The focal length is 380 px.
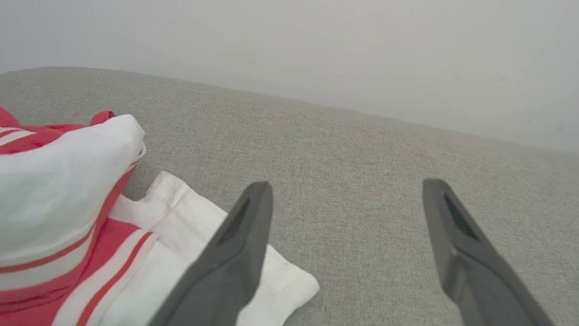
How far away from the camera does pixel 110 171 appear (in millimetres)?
203

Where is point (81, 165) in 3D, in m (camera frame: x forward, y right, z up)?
(0.180, -0.089, -0.001)

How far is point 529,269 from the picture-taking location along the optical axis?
24.3cm

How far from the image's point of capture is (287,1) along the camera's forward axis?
1.662 ft

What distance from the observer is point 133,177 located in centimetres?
29.1

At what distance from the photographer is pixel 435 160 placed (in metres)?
0.336

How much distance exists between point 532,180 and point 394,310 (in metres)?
0.207

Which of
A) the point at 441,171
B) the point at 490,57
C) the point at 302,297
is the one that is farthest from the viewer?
the point at 490,57

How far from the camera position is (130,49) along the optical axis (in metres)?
0.577

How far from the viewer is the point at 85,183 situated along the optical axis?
0.181 m

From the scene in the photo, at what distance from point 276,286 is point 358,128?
0.197 meters

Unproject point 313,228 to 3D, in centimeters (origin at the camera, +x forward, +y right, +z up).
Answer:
(26.2, 1.7, -4.4)

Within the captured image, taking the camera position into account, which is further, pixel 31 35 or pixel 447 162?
pixel 31 35

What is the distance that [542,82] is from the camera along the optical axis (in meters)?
0.544

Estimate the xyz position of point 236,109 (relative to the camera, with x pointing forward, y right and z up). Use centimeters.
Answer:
(37.8, -5.1, 5.2)

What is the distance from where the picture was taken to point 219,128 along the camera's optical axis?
350 mm

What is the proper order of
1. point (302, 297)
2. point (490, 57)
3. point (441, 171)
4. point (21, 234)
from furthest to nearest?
point (490, 57) > point (441, 171) > point (302, 297) > point (21, 234)

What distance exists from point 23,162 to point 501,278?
164 millimetres

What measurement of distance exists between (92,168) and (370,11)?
43.0 centimetres

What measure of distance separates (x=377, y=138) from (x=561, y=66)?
0.404 metres

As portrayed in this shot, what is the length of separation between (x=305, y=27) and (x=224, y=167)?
30.4cm

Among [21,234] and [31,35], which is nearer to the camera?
[21,234]

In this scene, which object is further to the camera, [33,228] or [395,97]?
[395,97]
